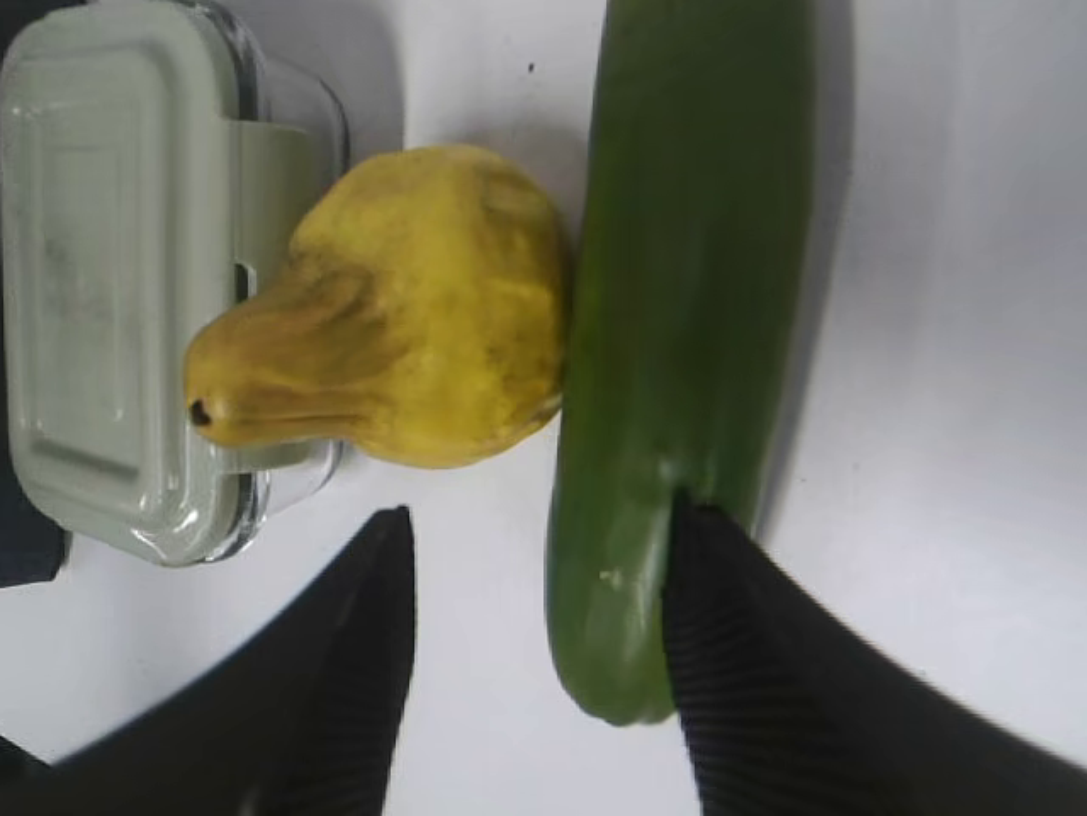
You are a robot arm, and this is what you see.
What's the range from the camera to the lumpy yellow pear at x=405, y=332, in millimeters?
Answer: 162 mm.
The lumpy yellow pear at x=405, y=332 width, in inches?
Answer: 2.4 in.
